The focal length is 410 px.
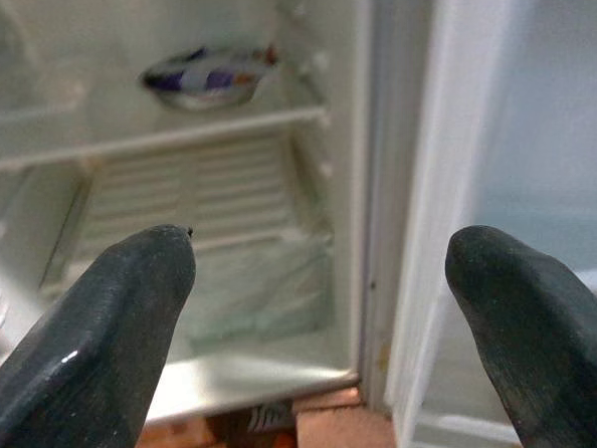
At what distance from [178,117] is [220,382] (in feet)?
1.371

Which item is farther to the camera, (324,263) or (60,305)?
(324,263)

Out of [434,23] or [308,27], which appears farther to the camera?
[308,27]

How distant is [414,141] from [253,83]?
217 millimetres

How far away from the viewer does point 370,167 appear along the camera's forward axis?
1.203 feet

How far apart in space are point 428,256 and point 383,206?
0.267 feet

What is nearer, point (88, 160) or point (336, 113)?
point (336, 113)

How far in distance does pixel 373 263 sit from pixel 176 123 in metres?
0.258

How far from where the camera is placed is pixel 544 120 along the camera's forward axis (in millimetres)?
270

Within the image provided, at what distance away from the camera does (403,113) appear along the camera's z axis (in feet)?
0.956

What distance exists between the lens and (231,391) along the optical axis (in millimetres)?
625

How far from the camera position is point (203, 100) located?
433mm

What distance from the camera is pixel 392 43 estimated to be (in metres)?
0.279

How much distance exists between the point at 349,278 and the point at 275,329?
0.712 ft

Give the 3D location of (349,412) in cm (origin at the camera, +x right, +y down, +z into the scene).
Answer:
(8.1, 30.1, 64.2)

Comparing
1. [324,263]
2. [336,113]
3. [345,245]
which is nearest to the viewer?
[336,113]

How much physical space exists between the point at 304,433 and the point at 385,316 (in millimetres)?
304

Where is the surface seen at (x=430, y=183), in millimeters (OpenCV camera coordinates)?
(89, -27, 271)

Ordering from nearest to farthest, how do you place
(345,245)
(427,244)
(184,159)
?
(427,244), (345,245), (184,159)

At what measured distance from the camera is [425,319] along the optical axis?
1.097 feet

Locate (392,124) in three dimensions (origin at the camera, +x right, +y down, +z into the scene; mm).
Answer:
(72, -77, 310)

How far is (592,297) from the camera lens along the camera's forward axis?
0.066 metres

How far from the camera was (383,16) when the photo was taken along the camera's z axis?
27.7 cm
